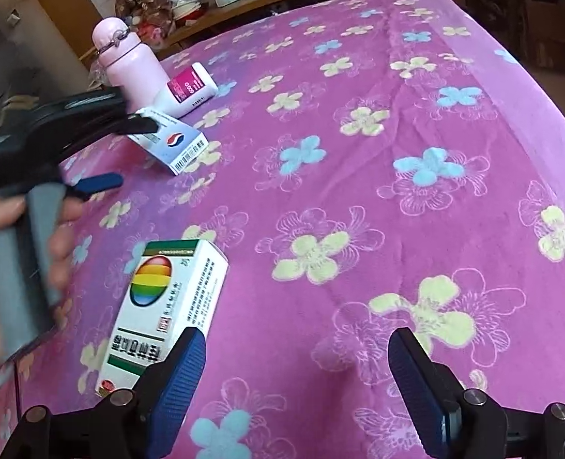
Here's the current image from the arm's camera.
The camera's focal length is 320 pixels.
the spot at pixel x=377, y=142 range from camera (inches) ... 8.5
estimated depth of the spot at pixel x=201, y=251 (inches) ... 6.9
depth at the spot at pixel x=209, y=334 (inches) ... 6.8
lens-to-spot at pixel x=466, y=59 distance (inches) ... 9.8
